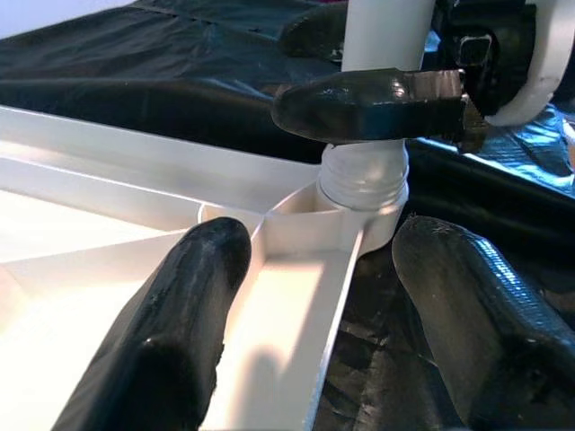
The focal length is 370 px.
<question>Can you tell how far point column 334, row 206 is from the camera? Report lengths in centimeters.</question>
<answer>21.1 cm</answer>
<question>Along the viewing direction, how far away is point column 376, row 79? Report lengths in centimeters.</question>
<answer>12.7 cm</answer>
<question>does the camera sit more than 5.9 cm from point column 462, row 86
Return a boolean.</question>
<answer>true</answer>
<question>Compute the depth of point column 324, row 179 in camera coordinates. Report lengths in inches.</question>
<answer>8.5 in</answer>
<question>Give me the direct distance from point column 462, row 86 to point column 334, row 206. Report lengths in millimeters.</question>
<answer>95 mm</answer>
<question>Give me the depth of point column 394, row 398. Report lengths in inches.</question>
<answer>6.3 in</answer>
